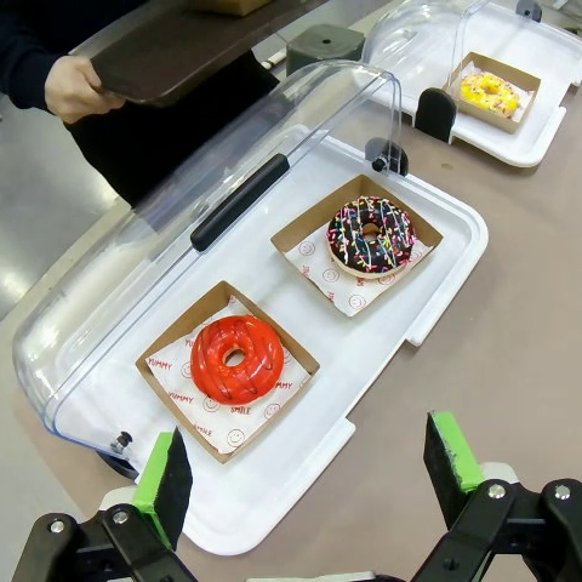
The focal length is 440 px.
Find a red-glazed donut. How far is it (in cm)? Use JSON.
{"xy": [243, 382], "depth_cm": 39.9}
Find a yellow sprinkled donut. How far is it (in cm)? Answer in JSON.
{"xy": [483, 90], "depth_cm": 56.0}
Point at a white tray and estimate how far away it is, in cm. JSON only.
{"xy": [240, 497], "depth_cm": 38.0}
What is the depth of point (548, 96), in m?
0.577
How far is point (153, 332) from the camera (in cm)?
45.8
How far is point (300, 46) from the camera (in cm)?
72.9
